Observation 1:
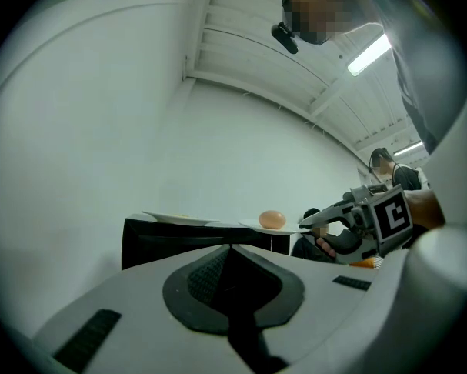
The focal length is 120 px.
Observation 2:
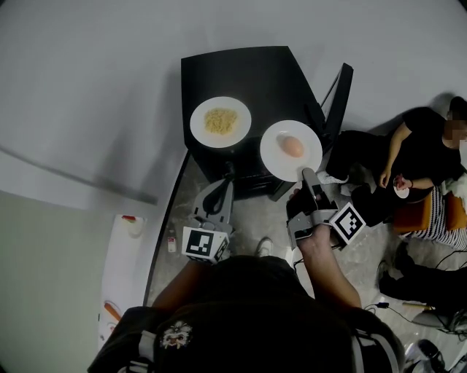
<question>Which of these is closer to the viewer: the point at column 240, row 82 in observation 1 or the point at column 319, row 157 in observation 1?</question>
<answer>the point at column 240, row 82 in observation 1</answer>
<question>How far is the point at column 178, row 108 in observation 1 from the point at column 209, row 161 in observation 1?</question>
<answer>70.5 cm</answer>
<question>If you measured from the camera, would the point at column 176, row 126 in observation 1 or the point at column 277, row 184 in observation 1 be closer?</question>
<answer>the point at column 176, row 126 in observation 1</answer>
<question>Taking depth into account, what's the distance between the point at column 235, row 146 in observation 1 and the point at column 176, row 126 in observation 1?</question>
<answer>62.3 cm</answer>
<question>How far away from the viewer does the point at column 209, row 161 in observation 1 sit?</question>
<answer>103.9 cm</answer>
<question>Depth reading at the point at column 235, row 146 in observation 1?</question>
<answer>116.4 cm</answer>
